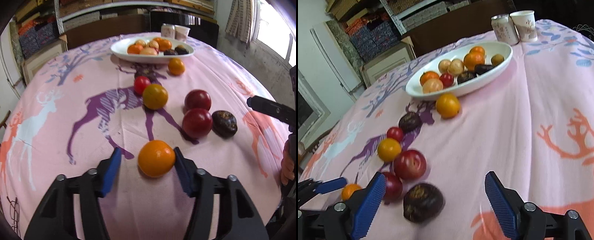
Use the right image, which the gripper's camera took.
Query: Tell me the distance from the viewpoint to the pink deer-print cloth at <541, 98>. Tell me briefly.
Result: Roughly 8.0 inches from the viewpoint.
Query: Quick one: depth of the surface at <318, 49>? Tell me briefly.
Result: 43.3 inches from the camera.
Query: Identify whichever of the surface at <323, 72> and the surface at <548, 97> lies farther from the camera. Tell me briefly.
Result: That's the surface at <323, 72>.
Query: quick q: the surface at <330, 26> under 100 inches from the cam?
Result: yes
